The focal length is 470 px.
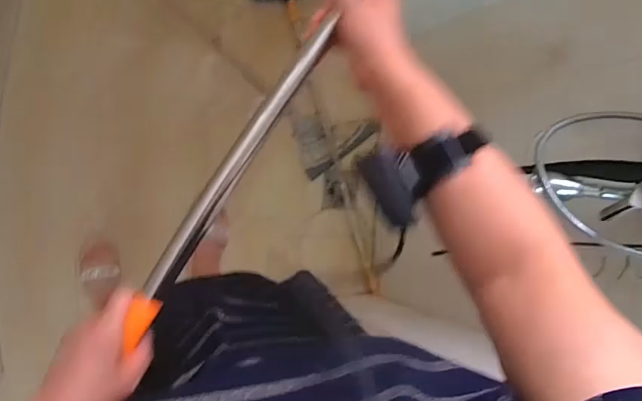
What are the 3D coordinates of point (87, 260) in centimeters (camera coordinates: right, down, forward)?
(-57.2, 16.4, 103.9)

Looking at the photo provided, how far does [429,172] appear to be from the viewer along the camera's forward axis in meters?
0.362

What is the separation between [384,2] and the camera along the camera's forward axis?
389 mm

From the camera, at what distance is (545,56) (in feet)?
2.332

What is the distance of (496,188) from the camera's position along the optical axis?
0.334 meters

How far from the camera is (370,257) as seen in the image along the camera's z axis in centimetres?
145.3

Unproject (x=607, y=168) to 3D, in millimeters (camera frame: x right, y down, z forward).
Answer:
(456, -38, 642)

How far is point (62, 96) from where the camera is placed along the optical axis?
1.044 m

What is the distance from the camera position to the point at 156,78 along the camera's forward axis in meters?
1.158

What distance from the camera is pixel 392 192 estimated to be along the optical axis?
37.3 cm

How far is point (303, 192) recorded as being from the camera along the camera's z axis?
1.412m

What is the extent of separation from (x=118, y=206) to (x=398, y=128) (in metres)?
0.879

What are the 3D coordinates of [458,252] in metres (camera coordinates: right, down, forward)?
(0.106, 0.043, 0.351)
